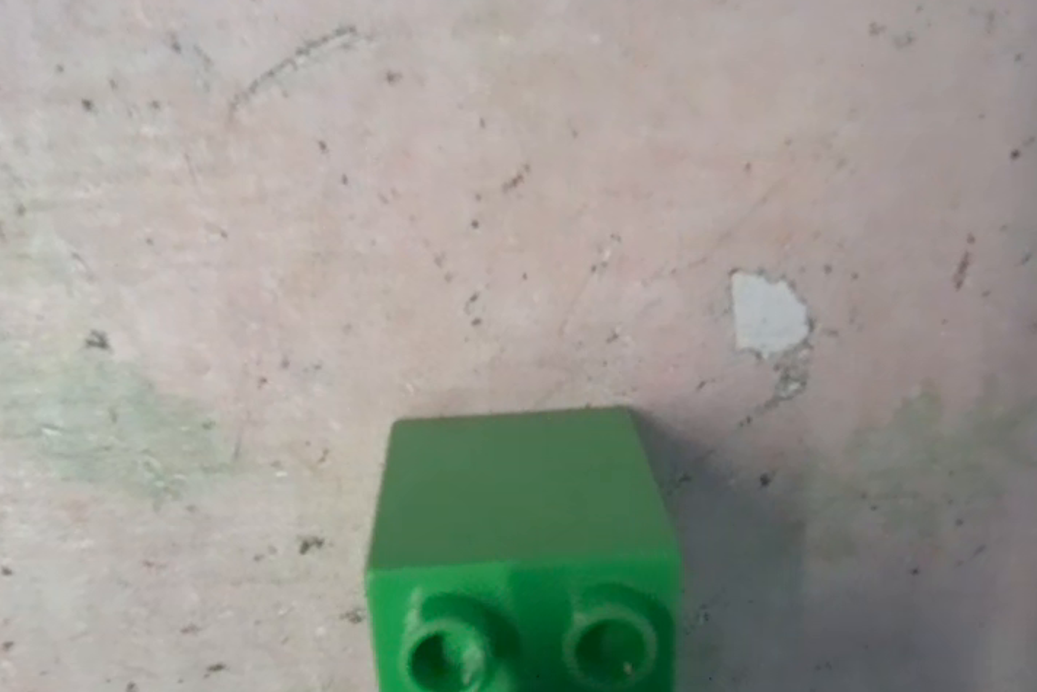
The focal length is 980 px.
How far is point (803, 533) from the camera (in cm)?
14.2
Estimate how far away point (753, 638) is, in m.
0.15
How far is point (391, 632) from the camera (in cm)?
10.1
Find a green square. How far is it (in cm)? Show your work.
Pixel: (519, 541)
Edges: (367, 569), (679, 567)
Apparent span = sqrt((679 - 367)^2 + (569 - 567)^2) = 312 px
Actual span ≈ 3.2 cm
Depth = focal length * actual span / apparent span = 980 * 3.2 / 312 = 10.1 cm
